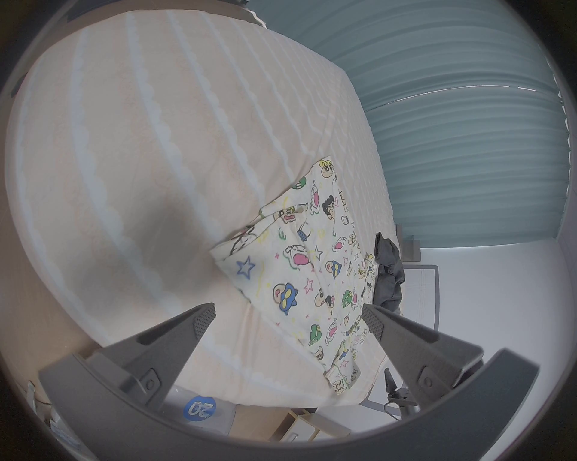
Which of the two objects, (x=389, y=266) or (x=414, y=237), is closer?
(x=389, y=266)

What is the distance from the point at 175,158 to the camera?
12.6cm

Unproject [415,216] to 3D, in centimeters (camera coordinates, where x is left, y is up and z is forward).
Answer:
(-143.0, 16.0, 145.0)

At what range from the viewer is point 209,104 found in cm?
14.9

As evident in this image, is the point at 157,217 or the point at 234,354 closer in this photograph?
the point at 157,217

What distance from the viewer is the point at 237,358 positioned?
6.19 inches

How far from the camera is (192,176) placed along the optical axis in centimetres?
14.0

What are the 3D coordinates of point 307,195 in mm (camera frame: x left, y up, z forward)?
(-33, 59, 262)

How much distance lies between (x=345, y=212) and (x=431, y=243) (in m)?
2.056

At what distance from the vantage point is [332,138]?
15.66 inches

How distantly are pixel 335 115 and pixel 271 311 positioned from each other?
22.94 inches

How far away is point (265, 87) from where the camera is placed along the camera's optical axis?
222mm

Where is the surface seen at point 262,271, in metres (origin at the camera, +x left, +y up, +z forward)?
(0.030, -0.049, 0.181)

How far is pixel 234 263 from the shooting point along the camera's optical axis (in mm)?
153

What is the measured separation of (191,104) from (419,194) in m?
1.834

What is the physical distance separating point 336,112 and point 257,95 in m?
0.385

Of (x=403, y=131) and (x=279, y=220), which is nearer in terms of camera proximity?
(x=279, y=220)

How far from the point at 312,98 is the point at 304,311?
19.71 inches

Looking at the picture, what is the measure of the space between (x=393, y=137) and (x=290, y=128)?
4.473 ft

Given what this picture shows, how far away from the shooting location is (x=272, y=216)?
0.664 feet

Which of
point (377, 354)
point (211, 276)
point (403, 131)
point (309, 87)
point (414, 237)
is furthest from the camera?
point (414, 237)

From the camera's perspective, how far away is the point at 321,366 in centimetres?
29.0

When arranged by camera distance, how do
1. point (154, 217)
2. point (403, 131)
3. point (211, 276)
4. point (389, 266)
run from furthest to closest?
point (403, 131)
point (389, 266)
point (211, 276)
point (154, 217)
